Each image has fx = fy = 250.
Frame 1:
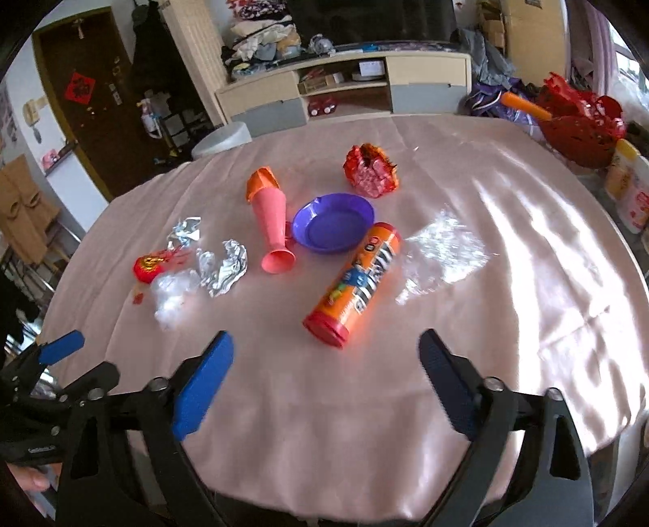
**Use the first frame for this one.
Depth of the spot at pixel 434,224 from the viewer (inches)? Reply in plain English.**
The spot at pixel 434,224 sits about 8.2 in away.

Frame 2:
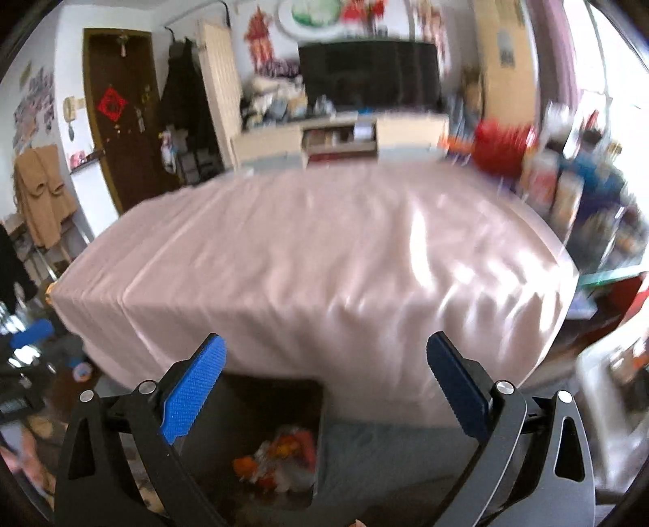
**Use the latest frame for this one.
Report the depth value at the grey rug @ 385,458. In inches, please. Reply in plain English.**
The grey rug @ 385,458 sits about 15.0 in away.

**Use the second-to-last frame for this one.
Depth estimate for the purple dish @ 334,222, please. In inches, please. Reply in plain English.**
9.4 in.

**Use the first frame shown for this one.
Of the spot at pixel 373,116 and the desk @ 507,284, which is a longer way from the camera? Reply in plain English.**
The spot at pixel 373,116 is the more distant one.

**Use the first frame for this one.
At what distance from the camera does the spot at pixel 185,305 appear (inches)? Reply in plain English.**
The spot at pixel 185,305 sits about 8.4 in away.

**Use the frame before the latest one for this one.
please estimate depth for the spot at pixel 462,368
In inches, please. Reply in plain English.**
That's 2.9 in.

